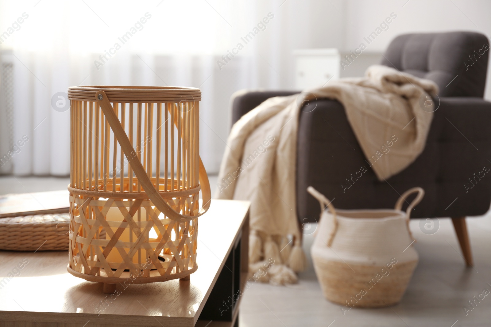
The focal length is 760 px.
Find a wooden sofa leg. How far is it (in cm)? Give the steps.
Location: (463, 238)
Opposite edges: (458, 217), (470, 265)
Apparent span = sqrt((470 - 458)**2 + (265 - 217)**2) = 49 px
Actual span ~ 16.6 cm
Depth = focal length * actual span / apparent span = 760 * 16.6 / 49 = 257.5 cm
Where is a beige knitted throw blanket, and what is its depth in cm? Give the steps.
Location: (274, 155)
Opposite edges: (251, 206), (422, 79)
Apparent span = sqrt((422 - 251)**2 + (206 - 79)**2) = 213 px
Actual span ~ 66.8 cm
Depth = focal length * actual span / apparent span = 760 * 66.8 / 213 = 238.3 cm
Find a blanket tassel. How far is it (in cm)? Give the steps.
Location: (297, 257)
Opposite edges: (297, 237), (298, 272)
Apparent span = sqrt((298 - 297)**2 + (272 - 237)**2) = 35 px
Actual span ~ 10.9 cm
Depth = focal length * actual span / apparent span = 760 * 10.9 / 35 = 236.7 cm
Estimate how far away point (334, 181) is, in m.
2.318
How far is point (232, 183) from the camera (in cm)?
249.3
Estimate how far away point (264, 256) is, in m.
2.394
